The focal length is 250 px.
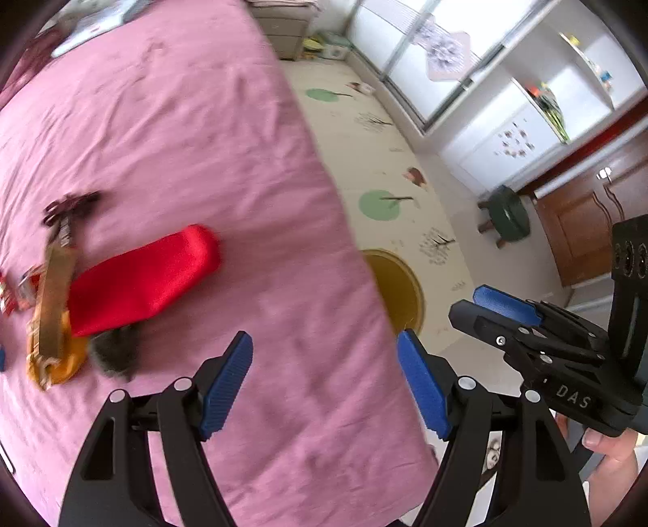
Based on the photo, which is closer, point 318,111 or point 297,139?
point 297,139

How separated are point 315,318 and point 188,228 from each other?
0.558ft

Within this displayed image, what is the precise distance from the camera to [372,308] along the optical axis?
31.5 cm

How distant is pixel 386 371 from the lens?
0.941 feet

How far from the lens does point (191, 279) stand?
20.6 centimetres

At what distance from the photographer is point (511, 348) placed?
97 millimetres

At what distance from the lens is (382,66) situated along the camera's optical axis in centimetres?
114.8

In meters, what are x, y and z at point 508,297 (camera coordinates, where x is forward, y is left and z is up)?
(0.149, -0.137, -0.020)

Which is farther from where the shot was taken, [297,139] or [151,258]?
[297,139]

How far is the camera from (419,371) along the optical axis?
0.285ft

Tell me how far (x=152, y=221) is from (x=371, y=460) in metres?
0.401

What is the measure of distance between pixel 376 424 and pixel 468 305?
213 mm

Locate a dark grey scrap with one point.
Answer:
(116, 353)

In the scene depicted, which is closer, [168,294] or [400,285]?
[168,294]

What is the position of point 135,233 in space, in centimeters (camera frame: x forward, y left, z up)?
(23.9, 23.3, 4.6)

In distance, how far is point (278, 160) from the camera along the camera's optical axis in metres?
0.331

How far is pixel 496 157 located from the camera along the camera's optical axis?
3.361 ft

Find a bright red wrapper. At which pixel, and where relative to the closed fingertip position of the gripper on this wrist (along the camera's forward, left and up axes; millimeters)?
(142, 280), offset (80, 191, 25)

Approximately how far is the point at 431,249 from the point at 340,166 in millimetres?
544
